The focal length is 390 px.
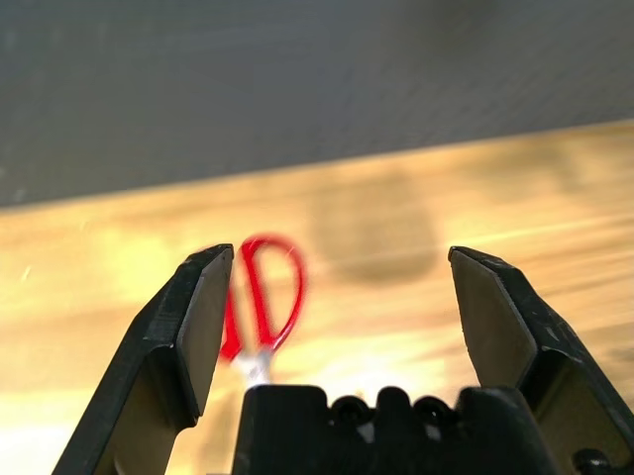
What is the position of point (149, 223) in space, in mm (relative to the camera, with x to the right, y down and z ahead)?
(-133, -12, 315)

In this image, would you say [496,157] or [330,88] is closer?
[330,88]

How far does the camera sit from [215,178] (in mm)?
331

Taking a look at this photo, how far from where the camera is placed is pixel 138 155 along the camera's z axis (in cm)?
29.5

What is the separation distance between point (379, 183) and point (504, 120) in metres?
0.122

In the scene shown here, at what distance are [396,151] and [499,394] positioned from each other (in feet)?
0.993

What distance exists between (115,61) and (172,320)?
211 millimetres

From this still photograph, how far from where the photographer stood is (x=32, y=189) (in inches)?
11.99

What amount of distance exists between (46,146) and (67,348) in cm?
14.2

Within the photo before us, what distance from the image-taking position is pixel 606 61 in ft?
0.975

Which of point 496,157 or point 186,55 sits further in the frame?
point 496,157

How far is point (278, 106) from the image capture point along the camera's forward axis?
28.0 cm

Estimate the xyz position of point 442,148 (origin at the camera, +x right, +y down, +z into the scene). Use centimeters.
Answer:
(11.5, -8.1, 34.8)

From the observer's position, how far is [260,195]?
327mm

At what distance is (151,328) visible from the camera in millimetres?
81

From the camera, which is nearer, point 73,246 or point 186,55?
point 186,55

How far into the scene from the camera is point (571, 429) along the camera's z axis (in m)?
0.071

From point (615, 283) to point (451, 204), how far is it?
12.8 cm

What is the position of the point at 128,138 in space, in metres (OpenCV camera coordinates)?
(-0.134, -0.072, 0.280)

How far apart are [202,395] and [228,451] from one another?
0.161 m

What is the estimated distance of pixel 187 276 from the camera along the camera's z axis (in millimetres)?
98
